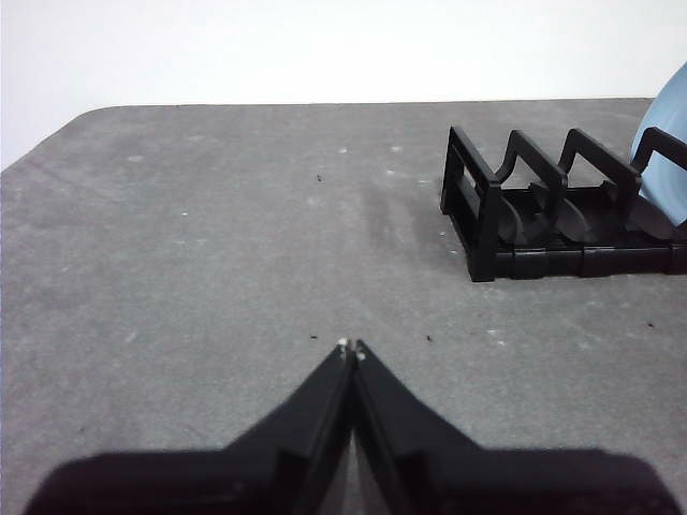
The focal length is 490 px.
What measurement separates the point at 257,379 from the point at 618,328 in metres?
0.232

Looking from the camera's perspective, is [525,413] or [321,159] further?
[321,159]

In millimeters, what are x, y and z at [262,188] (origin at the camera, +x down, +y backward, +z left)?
(-71, -495, 91)

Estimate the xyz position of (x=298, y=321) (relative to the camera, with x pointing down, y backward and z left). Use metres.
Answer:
(0.042, -0.322, 0.035)

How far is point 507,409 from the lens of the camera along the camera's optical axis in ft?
0.864

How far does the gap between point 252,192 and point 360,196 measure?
107mm

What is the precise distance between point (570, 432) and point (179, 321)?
0.240m

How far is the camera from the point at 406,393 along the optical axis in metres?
0.099

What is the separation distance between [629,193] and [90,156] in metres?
0.546

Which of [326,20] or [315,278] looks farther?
[326,20]

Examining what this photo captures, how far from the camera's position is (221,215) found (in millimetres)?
445

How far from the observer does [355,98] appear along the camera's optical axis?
0.762m

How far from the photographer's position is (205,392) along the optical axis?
270 millimetres

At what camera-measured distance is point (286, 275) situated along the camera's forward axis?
366mm

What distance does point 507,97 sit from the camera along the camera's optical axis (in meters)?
0.779

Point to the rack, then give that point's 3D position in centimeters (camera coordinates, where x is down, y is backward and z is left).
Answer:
(483, 216), at (-2.9, -33.7, -9.1)

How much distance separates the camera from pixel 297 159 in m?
0.561

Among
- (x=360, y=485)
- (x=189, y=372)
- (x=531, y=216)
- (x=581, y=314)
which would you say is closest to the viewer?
(x=360, y=485)
